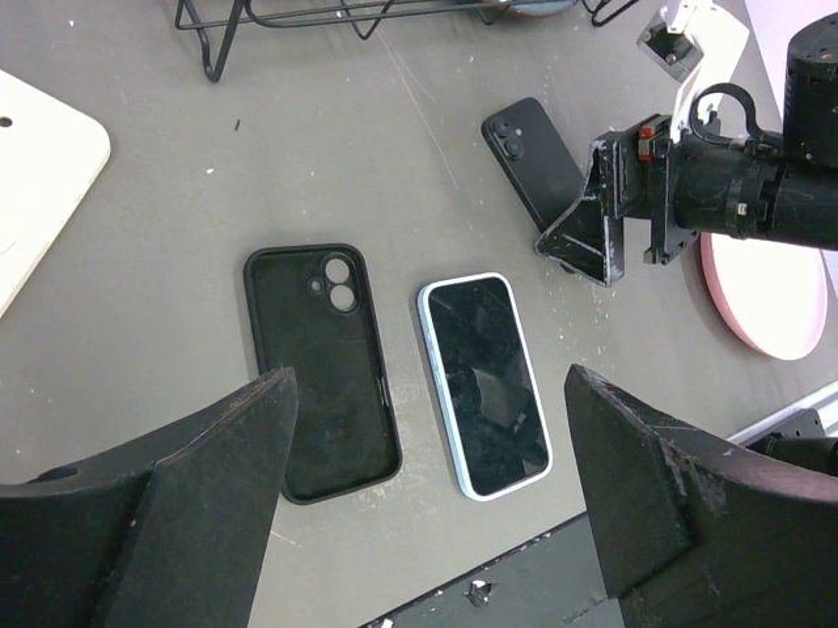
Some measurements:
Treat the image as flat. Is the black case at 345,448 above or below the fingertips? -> In the image, the black case at 345,448 is below the fingertips.
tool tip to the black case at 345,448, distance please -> That's about 18.1 centimeters.
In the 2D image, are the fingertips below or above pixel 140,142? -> The fingertips appear below pixel 140,142 in the 2D image.
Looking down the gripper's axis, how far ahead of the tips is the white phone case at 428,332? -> About 13.1 centimeters.
